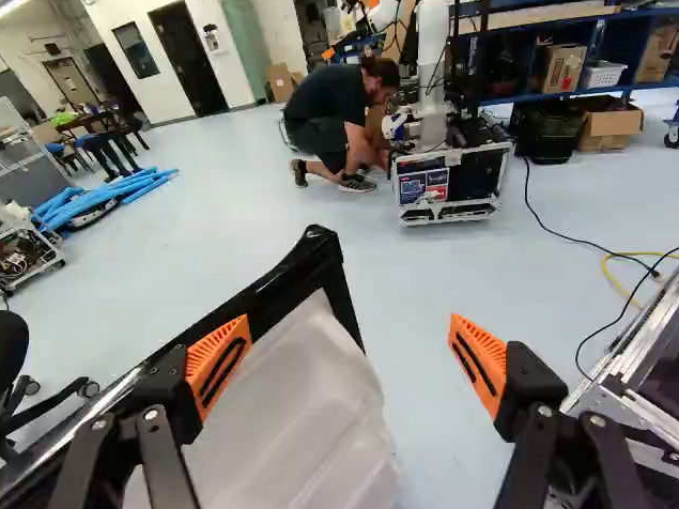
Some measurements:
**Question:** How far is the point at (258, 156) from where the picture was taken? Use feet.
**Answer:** In camera coordinates, the point at (258, 156) has a depth of 10.8 feet.

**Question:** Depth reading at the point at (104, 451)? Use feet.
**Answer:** In this image, the depth of the point at (104, 451) is roughly 0.3 feet.

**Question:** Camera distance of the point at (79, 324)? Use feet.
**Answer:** The point at (79, 324) appears at a camera distance of 4.9 feet.

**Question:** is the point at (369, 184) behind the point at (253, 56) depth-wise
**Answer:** no

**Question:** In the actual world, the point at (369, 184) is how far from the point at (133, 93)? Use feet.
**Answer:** The estimated distance from the point at (133, 93) to the point at (369, 184) is 24.3 feet.

